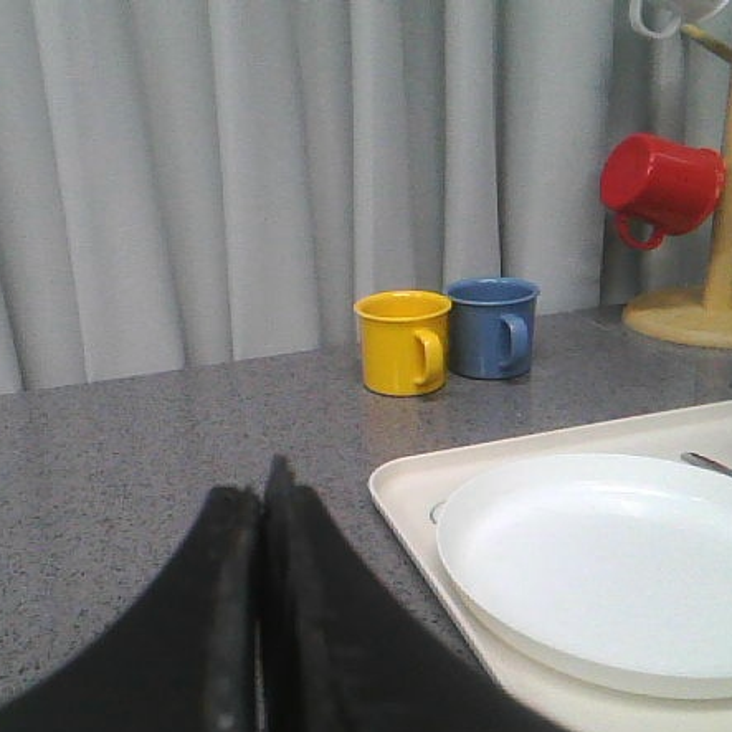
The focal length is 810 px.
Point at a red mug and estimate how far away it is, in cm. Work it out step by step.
Pixel: (660, 185)
Edges: (644, 249), (672, 140)
Apparent size = √((672 − 644)² + (249 − 140)²) = 113 px
Physical size ≈ 9.7 cm
Distance from the camera = focal length × physical size ÷ apparent size = 810 × 9.7 ÷ 113 = 69.5 cm
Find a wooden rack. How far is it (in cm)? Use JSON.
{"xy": [731, 199], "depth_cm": 70.4}
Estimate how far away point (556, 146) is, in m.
0.761
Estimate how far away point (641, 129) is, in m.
0.788
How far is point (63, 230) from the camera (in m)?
0.706
